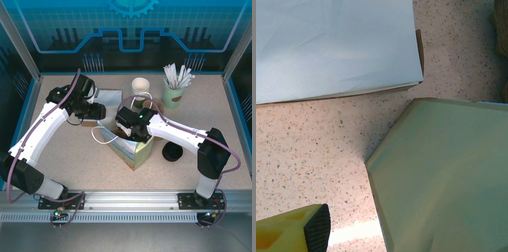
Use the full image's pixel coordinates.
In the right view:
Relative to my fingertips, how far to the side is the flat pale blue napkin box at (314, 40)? left: 77 millimeters
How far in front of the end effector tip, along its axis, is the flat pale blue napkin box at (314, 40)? roughly 182 millimeters
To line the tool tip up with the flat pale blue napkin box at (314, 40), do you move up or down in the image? up
